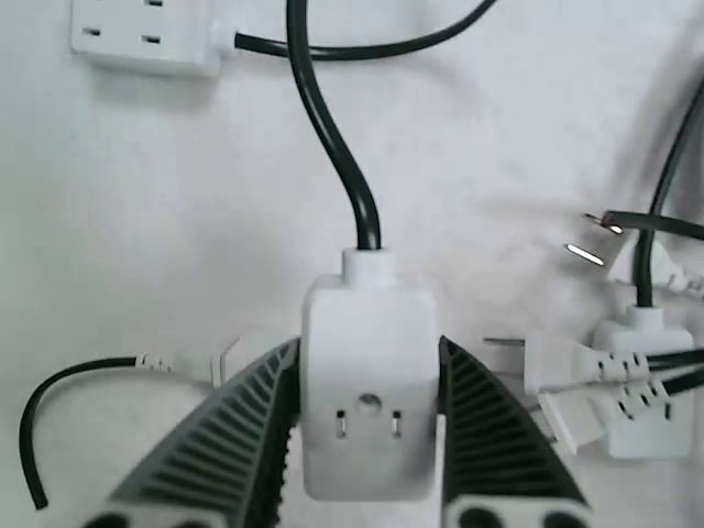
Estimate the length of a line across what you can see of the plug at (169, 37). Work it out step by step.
Actual size ~ 5.1 cm
Endpoints: (72, 37), (233, 37)
Apparent size = 233 - 72 = 161 px
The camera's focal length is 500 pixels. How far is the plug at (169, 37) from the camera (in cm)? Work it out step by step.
Distance = focal length * actual size / apparent size = 500 * 5.1 / 161 = 15.8 cm
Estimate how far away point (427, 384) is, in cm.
10.6
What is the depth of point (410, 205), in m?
0.168
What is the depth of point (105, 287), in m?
0.195
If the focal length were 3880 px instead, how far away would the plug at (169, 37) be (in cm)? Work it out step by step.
Distance = focal length * actual size / apparent size = 3880 * 5.1 / 161 = 122.9 cm
